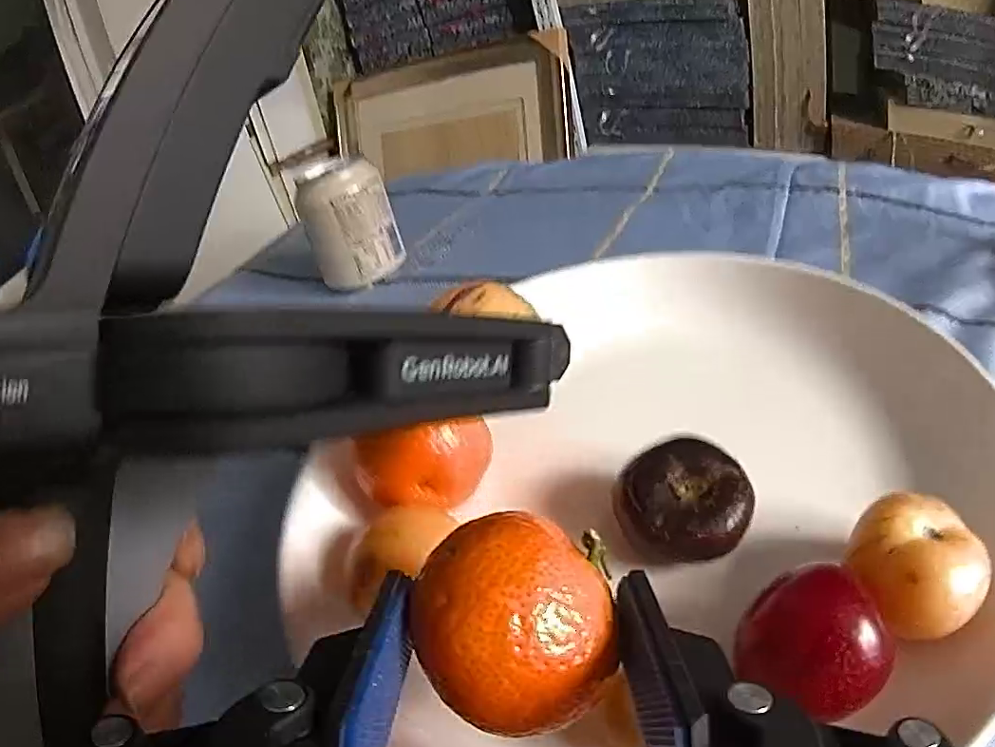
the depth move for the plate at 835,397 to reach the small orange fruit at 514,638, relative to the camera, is closer
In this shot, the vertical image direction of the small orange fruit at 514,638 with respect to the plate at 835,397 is down.
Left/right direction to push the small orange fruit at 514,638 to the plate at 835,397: right.
